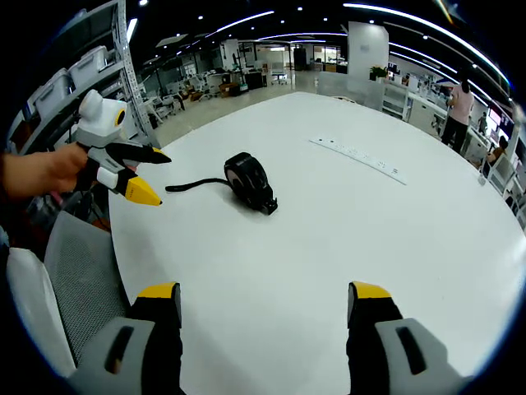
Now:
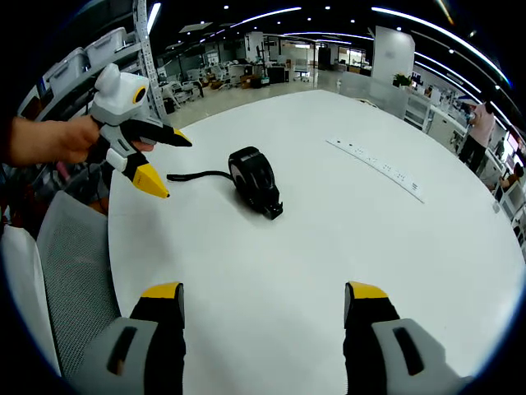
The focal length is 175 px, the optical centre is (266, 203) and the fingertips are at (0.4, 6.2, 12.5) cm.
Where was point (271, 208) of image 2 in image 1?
[267, 204]
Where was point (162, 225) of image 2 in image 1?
[166, 232]
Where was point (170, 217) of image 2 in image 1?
[174, 224]
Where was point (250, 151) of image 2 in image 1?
[243, 156]
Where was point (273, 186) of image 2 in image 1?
[266, 185]
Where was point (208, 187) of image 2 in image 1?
[207, 193]
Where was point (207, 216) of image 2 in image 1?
[210, 219]
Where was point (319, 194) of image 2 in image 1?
[308, 189]
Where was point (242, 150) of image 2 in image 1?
[236, 156]
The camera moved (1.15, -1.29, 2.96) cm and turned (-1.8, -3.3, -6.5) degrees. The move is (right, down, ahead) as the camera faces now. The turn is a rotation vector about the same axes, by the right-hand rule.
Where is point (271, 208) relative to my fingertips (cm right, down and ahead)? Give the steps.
Same point in image 1: (267, 204)
Lens distortion: small
With the camera's turn undone = (267, 204) rotated by (1.8, 3.3, 6.5) degrees = (277, 199)
Disparity in y = 199 - 208 = -9 px, too small to triangulate
Estimated depth ~ 26.2 cm
Right of the camera ~ 0.8 cm
Down from the camera ~ 0.6 cm
Offset = (right, down, depth) - fingertips = (0.8, 0.6, 26.2) - (0.4, 6.2, 12.5) = (0.4, -5.6, 13.7) cm
If I closed now, would that point be between the fingertips? no
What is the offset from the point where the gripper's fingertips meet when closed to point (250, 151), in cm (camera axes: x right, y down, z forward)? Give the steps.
Same point in image 1: (243, 156)
Lens distortion: small
With the camera's turn undone = (243, 156) rotated by (1.8, 3.3, 6.5) degrees = (259, 149)
Disparity in x = 259 - 250 = 9 px, too small to triangulate
Estimated depth ~ 24.8 cm
Right of the camera ~ -2.4 cm
Down from the camera ~ -7.7 cm
Offset = (right, down, depth) - fingertips = (-2.4, -7.7, 24.8) - (0.4, 6.2, 12.5) = (-2.8, -13.9, 12.3) cm
If I closed now, would that point be between the fingertips? no
